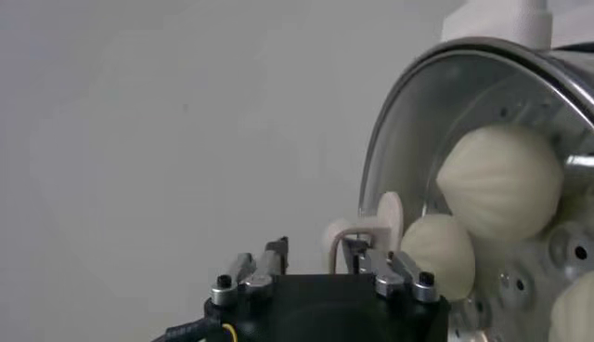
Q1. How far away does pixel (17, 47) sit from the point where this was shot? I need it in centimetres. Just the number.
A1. 46

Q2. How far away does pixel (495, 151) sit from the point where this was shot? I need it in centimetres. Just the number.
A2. 18

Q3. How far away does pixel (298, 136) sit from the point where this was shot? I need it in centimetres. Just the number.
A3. 49

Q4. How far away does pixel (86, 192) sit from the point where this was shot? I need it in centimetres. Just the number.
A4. 49

